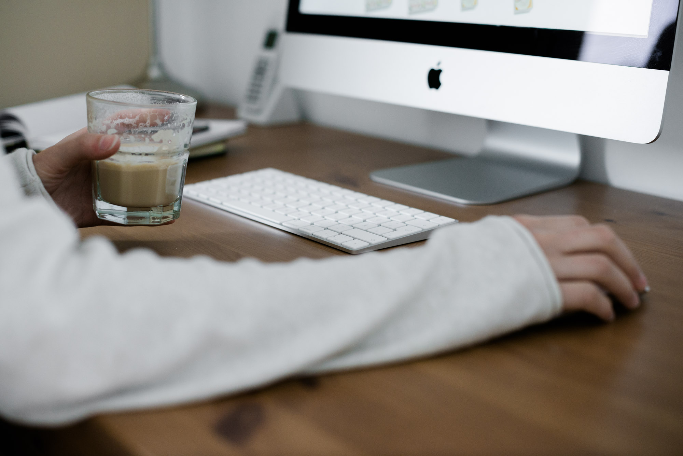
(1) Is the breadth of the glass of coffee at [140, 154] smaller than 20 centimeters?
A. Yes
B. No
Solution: A.
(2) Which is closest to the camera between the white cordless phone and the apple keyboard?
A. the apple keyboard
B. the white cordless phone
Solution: A.
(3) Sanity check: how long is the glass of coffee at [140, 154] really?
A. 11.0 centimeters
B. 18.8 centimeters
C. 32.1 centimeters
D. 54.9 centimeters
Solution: A.
